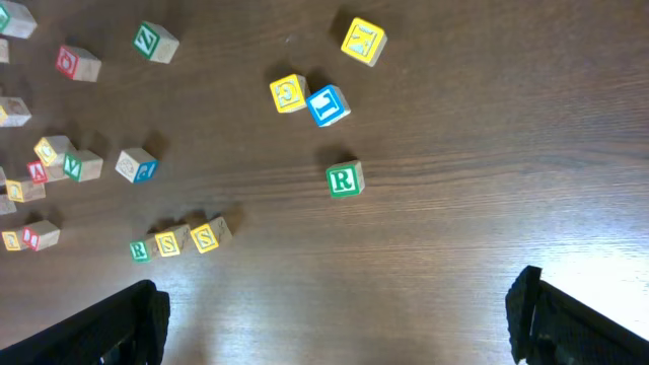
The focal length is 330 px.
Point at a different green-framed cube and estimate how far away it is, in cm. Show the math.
Location: (346, 178)
Endpoints: (342, 163), (349, 196)
Apparent span = √((349 - 342)² + (196 - 163)²) = 34 px
True span ≈ 3.4 cm
Depth = focal length · true span / apparent span = 330 · 3.4 / 34 = 33.0 cm
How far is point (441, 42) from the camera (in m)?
0.308
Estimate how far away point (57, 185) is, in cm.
48.8
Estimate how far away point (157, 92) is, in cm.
40.7
